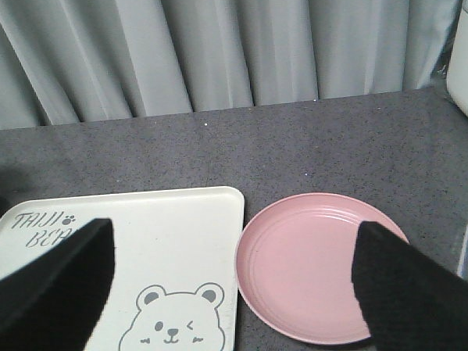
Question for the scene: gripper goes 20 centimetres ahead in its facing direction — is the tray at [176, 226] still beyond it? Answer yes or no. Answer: yes
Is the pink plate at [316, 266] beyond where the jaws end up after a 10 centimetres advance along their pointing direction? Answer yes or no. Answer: yes
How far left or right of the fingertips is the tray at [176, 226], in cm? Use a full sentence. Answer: For the fingers to line up with the tray at [176, 226], the hand should shift 8 centimetres to the left.
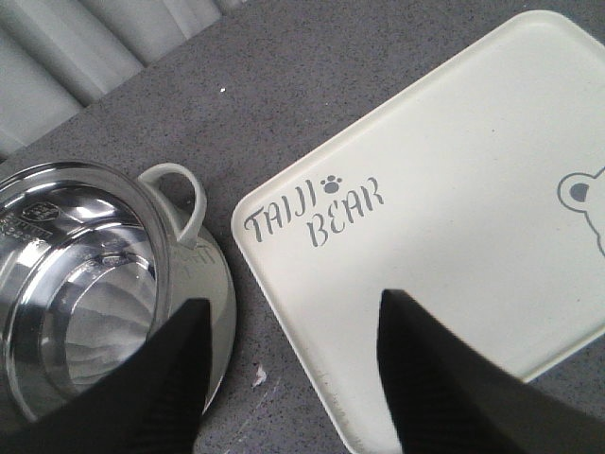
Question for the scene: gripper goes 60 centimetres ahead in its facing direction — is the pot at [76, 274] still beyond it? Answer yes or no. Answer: no
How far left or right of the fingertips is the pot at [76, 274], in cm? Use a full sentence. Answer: For the fingers to line up with the pot at [76, 274], the hand should shift 20 centimetres to the left.
